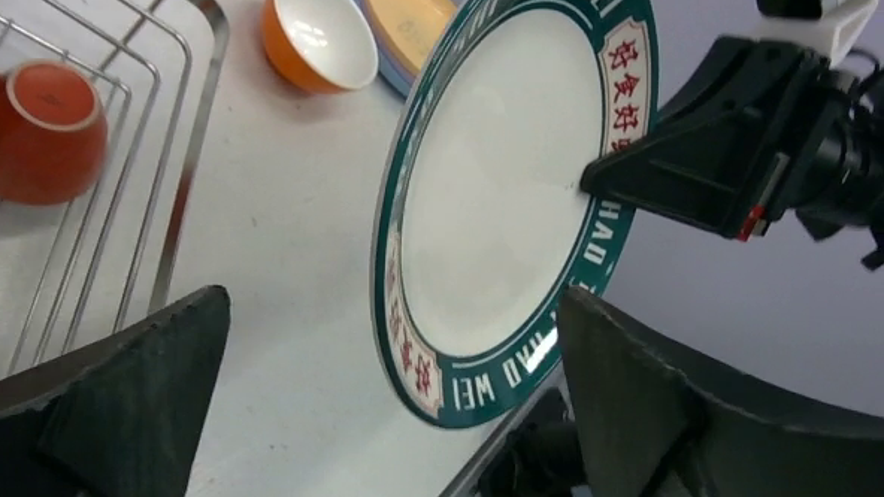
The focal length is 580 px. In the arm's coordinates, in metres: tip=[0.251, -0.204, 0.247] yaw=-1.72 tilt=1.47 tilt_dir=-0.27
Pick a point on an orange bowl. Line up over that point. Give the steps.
Orange bowl: pixel (317, 38)
Going straight down, the gripper lands at: (33, 458)
Offset right in the picture ≈ 0.108 m
Offset up in the picture ≈ 0.380 m
Picture right, in the arm's axes = (cos(yaw), sin(yaw)) = (cos(-1.72), sin(-1.72)) = (-0.149, -0.989)
Picture up, in the arm's axes = (-sin(yaw), cos(yaw)) = (0.989, -0.149)
Move = offset right * picture right + offset up * picture up = 0.108 * (-0.149, -0.989) + 0.380 * (0.989, -0.149) = (0.360, -0.163) m
New position = tip + move = (0.251, -0.204) + (0.360, -0.163) = (0.611, -0.367) m
Length of the move = sqrt(0.360^2 + (-0.163)^2) = 0.395 m
Lined up before the move (within 0.02 m)? 0.395 >= 0.02, so no
